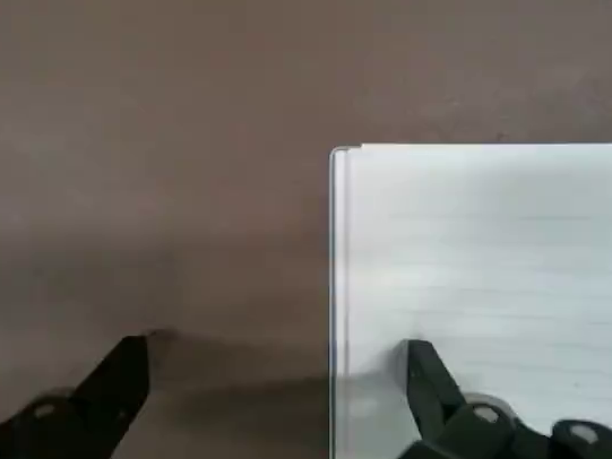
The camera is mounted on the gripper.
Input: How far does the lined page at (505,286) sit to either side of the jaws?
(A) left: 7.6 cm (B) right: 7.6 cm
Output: B
